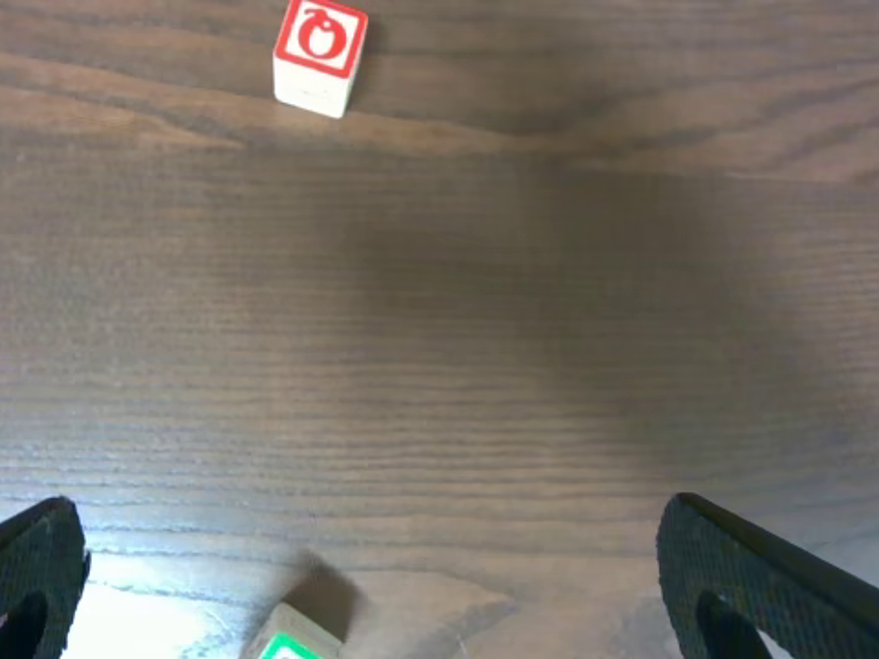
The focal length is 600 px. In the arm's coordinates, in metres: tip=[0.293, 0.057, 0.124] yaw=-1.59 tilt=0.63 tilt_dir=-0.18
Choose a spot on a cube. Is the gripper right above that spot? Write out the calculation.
Cube: pixel (314, 64)
Going straight down, the gripper lands at: (322, 484)
Offset right in the picture ≈ -0.008 m
Offset up in the picture ≈ 0.153 m
Picture right, in the arm's axes = (cos(yaw), sin(yaw)) = (cos(-1.59), sin(-1.59)) = (-0.019, -1.000)
Picture up, in the arm's axes = (-sin(yaw), cos(yaw)) = (1.000, -0.019)
Move = offset right × picture right + offset up × picture up = -0.008 × (-0.019, -1.000) + 0.153 × (1.000, -0.019) = (0.153, 0.005) m
Target = tip + move = (0.293, 0.057) + (0.153, 0.005) = (0.446, 0.062) m
Length of the move = √(0.153² + 0.005²) = 0.153 m
Lined up (within 0.02 m)? 0.153 ≥ 0.02, so no
